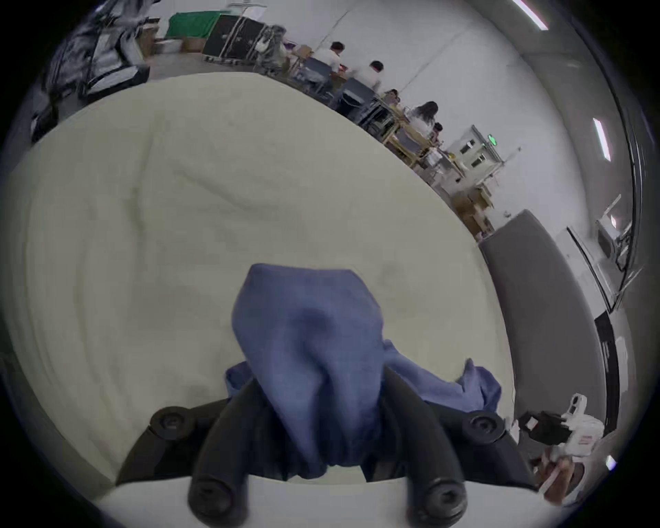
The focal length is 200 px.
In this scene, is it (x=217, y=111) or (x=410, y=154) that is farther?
(x=410, y=154)

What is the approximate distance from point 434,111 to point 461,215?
376.9 centimetres

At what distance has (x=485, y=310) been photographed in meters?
0.621

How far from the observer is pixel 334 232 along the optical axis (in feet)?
1.096

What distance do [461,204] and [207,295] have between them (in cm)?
624.8

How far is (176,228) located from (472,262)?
108.8cm

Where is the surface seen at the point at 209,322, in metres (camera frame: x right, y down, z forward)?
(-0.120, 0.058, 0.165)

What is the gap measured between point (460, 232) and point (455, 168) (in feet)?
7.081

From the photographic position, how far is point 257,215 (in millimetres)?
264

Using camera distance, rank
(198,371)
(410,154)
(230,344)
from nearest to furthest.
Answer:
(198,371)
(230,344)
(410,154)

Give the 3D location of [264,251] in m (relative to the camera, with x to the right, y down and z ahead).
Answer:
(-0.084, -0.017, 0.242)

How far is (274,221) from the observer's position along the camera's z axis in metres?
0.275

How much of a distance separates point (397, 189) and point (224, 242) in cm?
63.2

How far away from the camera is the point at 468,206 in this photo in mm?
4511

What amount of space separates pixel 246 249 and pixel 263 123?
1.373 feet

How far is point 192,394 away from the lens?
12.1cm

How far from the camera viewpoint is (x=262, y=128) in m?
0.403

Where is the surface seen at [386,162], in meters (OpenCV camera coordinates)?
(0.262, -0.478, 0.807)

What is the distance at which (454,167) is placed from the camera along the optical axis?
229.0 cm

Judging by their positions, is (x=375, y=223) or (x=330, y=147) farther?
(x=330, y=147)

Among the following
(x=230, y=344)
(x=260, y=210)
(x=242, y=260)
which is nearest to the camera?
(x=230, y=344)

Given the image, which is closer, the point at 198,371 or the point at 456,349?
the point at 198,371

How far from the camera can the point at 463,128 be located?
371.3cm
